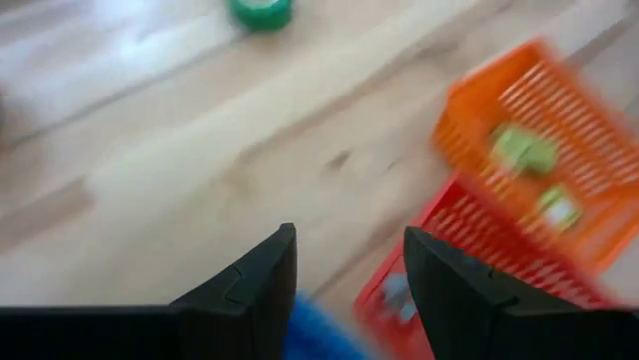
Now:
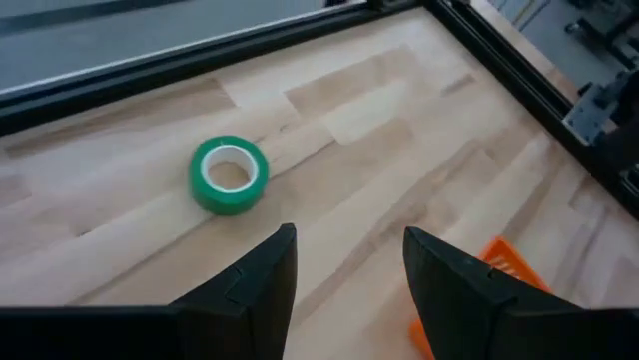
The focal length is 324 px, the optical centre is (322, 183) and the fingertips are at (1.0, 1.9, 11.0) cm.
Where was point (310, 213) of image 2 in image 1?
[340, 36]
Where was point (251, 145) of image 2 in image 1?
out of view
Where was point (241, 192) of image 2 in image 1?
[269, 7]
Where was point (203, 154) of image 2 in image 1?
out of view
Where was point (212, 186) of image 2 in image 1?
[242, 4]
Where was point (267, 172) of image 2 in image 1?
out of view
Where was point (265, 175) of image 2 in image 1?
out of view
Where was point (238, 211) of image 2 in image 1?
[273, 28]
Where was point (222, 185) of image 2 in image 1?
[251, 2]
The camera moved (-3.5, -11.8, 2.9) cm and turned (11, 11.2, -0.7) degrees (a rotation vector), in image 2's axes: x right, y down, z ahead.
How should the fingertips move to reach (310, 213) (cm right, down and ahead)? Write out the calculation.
Match in image 1: (340, 36)
Lens distortion: small
With the camera's turn undone = (340, 36) rotated by (-11, -11.2, 0.7) degrees = (278, 105)
Disparity in y = 105 - 213 = -108 px
Pixels from centre = 105 - 183 = -78 px
Depth = (focal length * move down - pixels from centre * move ahead) / disparity = (324 * (-11.8) - (-78) * 2.9) / (-108) = (-3823.2 - (-226.2)) / (-108) = -3597 / (-108) = 33.3 cm
Right of the camera = (x - centre x) * depth / focal length = (310 - 322) * 33.3 / 324 = -1.2 cm
Down from the camera = (y - centre y) * depth / focal length = (213 - 183) * 33.3 / 324 = 3.1 cm
Offset = (right, down, depth) - fingertips = (-1.2, 3.1, 33.3) - (1.0, 1.9, 11.0) = (-2.2, 1.2, 22.3) cm
Between the fingers? no
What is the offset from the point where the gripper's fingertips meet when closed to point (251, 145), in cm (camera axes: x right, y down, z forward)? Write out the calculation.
Match in image 1: out of view, so can't triangulate
Estimated depth: about 29.5 cm
Right of the camera = (x - centre x) * depth / focal length = (251 - 322) * 29.5 / 324 = -6.5 cm
Down from the camera = (y - centre y) * depth / focal length = (145 - 183) * 29.5 / 324 = -3.5 cm
Offset = (right, down, depth) - fingertips = (-6.5, -3.5, 29.5) - (1.0, 1.9, 11.0) = (-7.5, -5.4, 18.5) cm
Between the fingers? no
